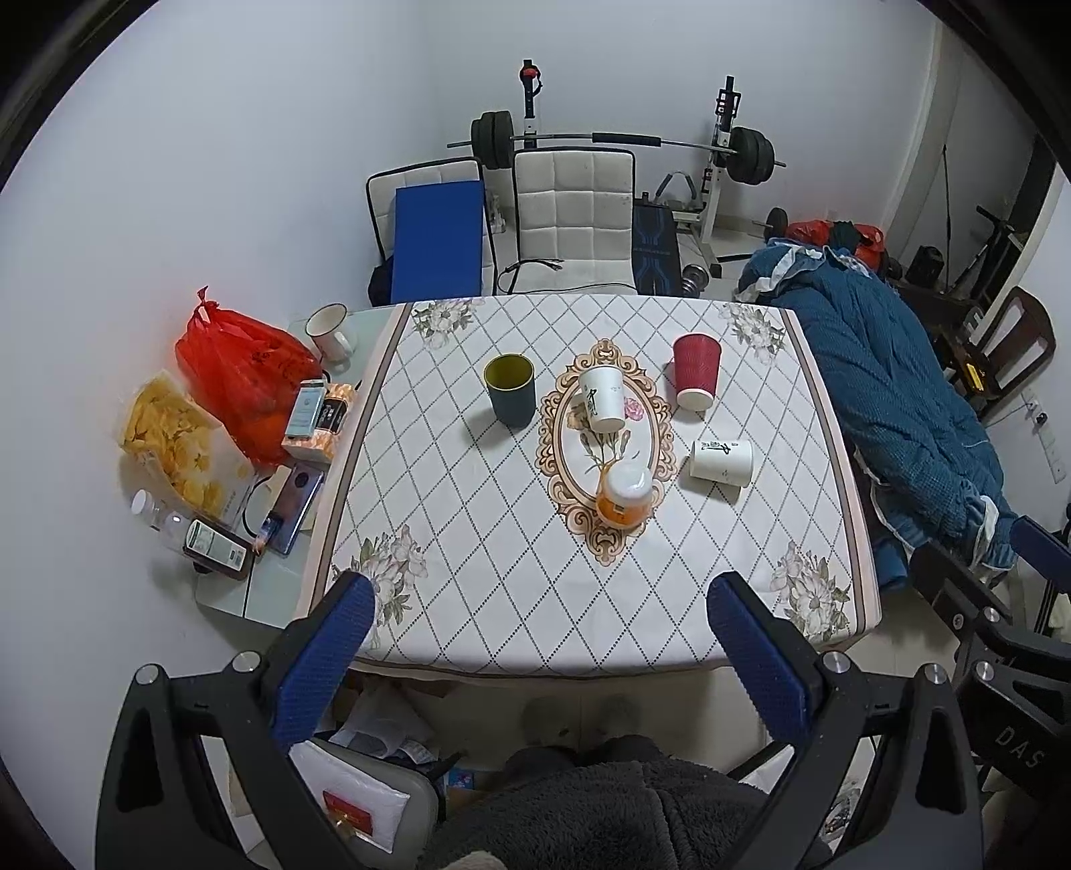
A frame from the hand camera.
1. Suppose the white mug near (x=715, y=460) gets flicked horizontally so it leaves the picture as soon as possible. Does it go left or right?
right
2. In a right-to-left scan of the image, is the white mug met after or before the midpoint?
before
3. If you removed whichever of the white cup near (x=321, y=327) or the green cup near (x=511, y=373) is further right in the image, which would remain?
the white cup
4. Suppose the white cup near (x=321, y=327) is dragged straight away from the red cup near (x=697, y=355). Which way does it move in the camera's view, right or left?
left
